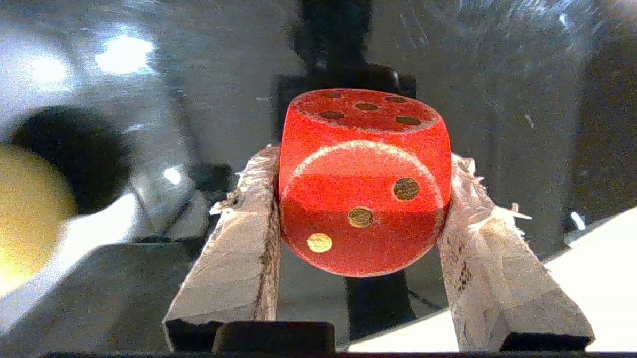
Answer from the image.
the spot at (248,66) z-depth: 15 cm
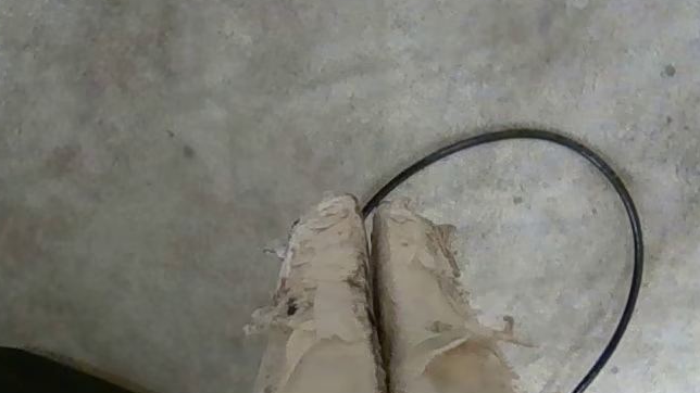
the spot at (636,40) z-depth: 44 cm
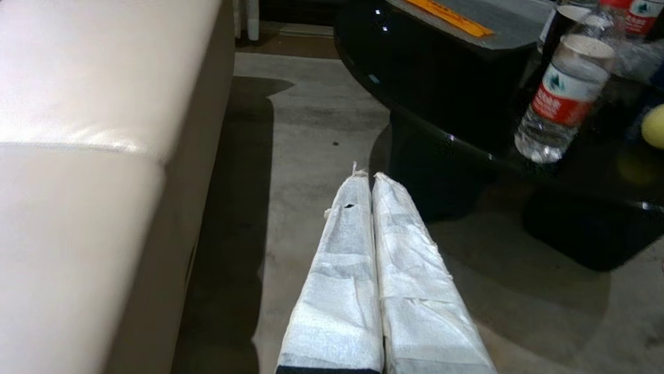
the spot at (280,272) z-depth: 91 cm
